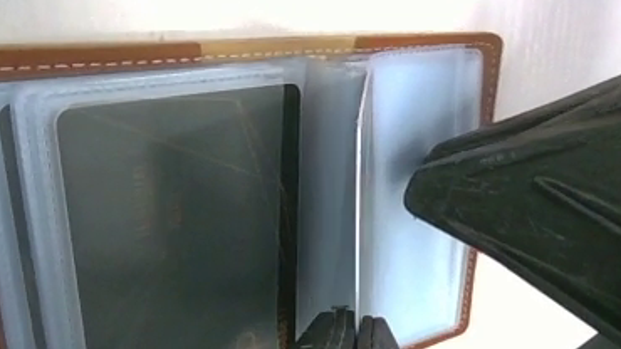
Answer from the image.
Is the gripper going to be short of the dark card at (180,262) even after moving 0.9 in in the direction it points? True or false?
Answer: false
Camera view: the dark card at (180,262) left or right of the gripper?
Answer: left
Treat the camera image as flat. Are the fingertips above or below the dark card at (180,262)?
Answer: below
